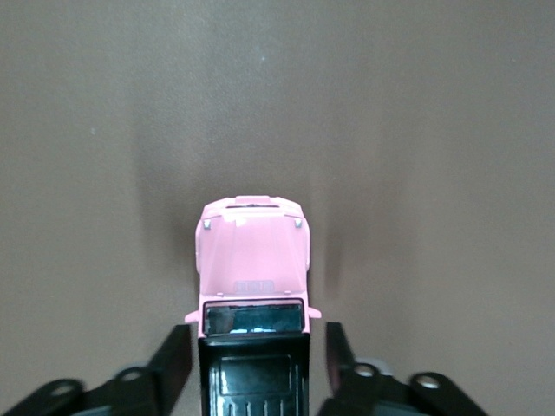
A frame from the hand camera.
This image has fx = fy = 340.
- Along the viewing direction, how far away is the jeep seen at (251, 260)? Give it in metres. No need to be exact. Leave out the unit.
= 0.14
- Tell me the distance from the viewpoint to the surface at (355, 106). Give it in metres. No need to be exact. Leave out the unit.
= 0.16
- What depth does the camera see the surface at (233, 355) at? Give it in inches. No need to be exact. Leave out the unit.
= 5
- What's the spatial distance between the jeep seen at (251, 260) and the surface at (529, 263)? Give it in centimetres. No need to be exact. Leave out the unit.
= 15
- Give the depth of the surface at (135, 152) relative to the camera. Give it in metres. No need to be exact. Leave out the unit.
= 0.16
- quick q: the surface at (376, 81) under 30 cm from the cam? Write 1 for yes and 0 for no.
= 1
